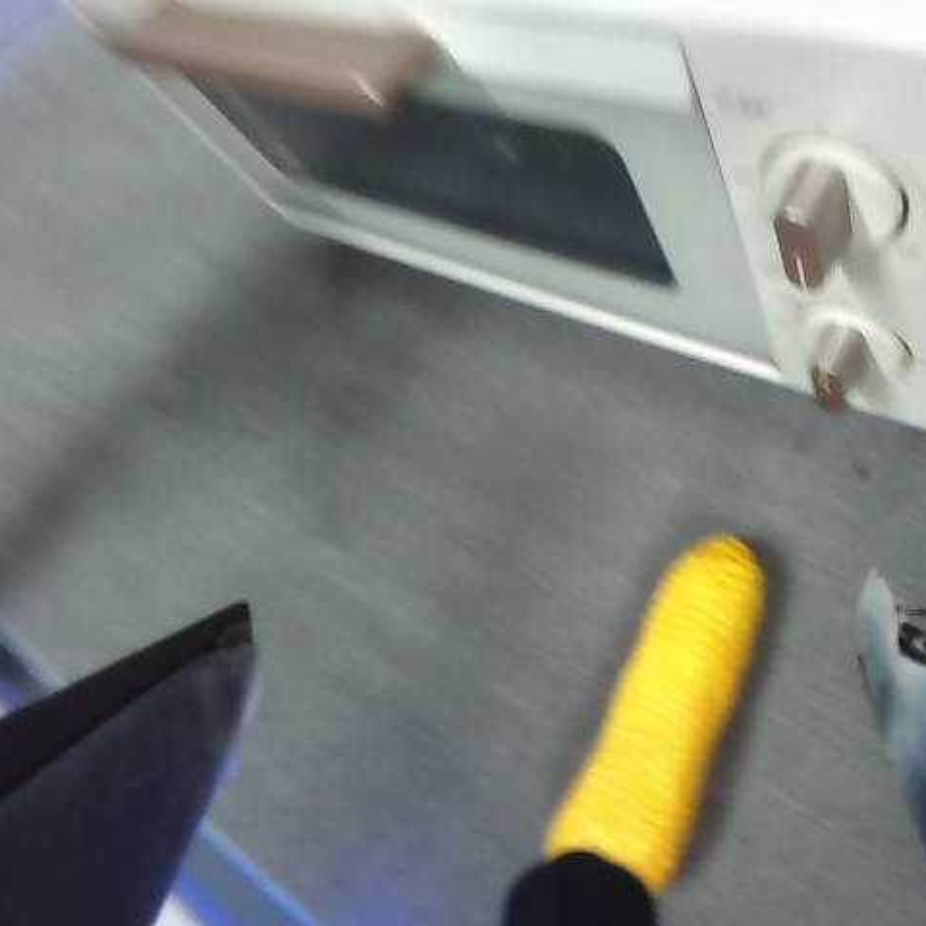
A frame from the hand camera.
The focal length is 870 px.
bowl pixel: Not in frame.
